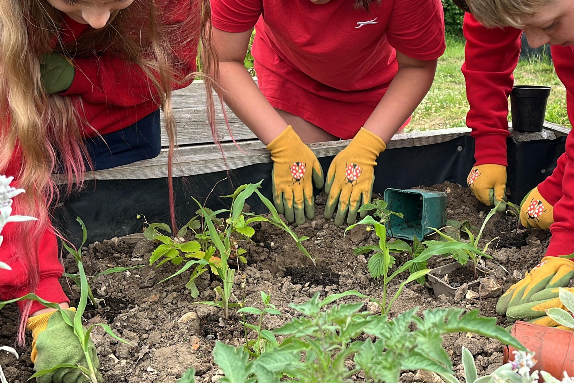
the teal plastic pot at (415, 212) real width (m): 0.1
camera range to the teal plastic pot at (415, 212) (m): 1.8
